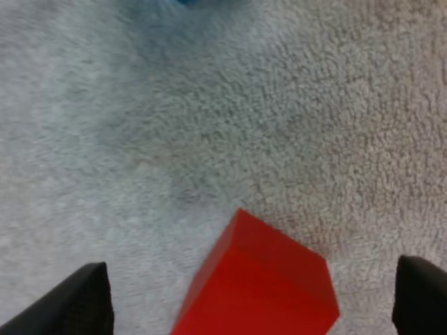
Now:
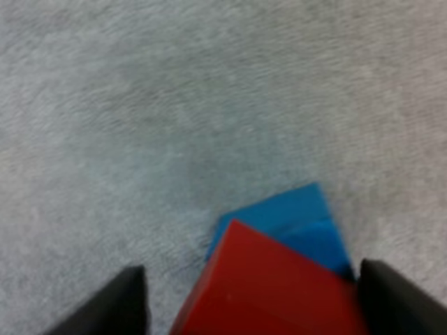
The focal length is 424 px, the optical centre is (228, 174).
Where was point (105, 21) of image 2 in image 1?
out of view
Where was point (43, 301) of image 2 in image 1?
out of view
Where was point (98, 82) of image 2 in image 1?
out of view
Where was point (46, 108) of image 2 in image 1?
out of view
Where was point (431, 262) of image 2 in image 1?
out of view
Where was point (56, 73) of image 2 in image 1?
out of view
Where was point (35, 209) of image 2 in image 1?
out of view
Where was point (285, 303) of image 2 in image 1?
on the gripper
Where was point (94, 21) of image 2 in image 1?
out of view
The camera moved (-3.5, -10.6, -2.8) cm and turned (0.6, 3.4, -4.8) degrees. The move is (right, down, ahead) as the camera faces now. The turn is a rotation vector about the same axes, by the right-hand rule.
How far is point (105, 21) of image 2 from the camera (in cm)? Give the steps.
Same point in image 1: out of view, so can't triangulate
Estimated depth ≈ 14.8 cm
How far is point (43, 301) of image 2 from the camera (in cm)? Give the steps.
Same point in image 1: out of view, so can't triangulate
Estimated depth ≈ 17.9 cm
